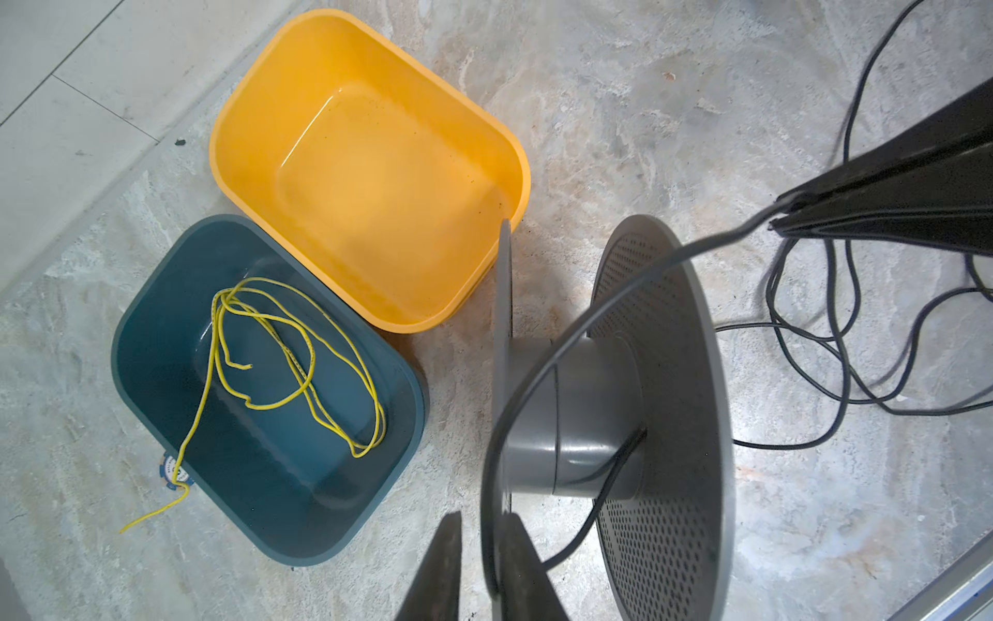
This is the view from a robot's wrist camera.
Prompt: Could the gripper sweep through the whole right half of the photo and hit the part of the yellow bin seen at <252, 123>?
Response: No.

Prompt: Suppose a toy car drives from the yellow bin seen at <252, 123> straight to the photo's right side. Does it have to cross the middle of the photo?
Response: Yes.

